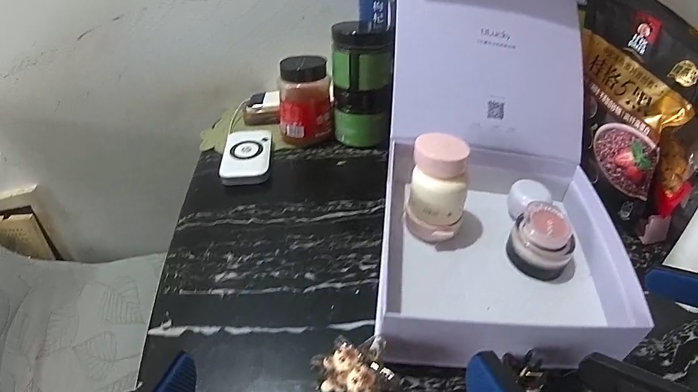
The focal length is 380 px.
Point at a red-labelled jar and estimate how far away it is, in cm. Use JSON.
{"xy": [305, 85], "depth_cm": 43.5}
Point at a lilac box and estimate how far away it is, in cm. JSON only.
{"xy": [488, 35], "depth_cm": 35.1}
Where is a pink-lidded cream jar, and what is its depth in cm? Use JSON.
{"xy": [540, 246], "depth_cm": 31.2}
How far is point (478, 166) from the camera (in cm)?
39.5
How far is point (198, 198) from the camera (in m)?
0.427
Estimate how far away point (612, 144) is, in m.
0.354
